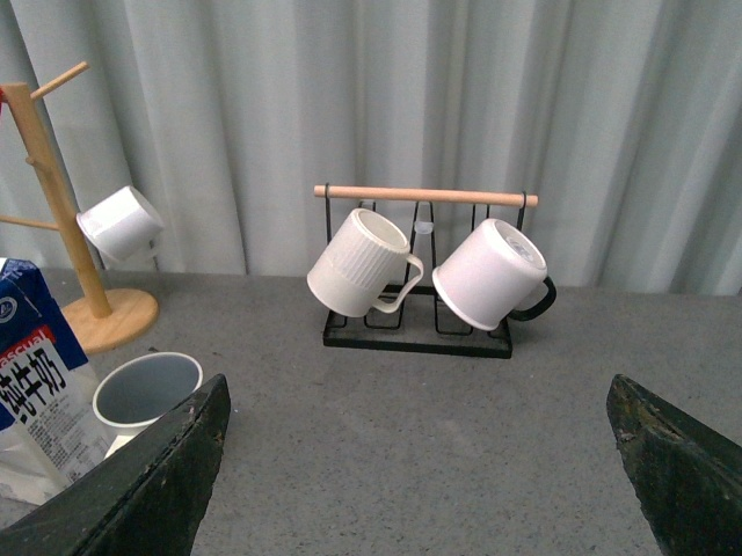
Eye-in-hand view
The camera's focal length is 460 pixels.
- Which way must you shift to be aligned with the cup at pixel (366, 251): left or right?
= left
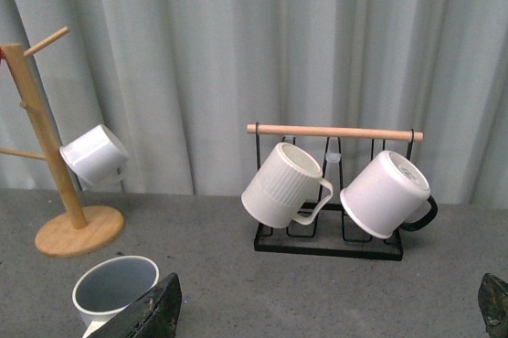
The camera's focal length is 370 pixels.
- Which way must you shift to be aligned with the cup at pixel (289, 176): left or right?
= left
